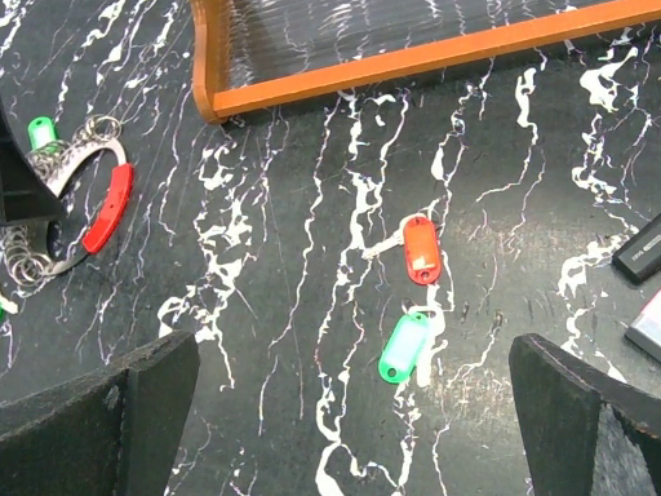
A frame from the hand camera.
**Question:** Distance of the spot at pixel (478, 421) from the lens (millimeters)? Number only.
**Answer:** 329

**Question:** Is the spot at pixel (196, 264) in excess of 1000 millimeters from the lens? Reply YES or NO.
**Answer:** NO

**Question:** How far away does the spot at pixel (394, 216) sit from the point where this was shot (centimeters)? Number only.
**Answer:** 40.3

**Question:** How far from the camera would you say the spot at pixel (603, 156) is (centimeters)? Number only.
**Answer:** 37.2

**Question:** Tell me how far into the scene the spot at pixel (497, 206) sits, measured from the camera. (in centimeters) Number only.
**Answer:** 38.2

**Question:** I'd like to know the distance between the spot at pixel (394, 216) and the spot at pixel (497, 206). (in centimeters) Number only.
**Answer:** 7.3

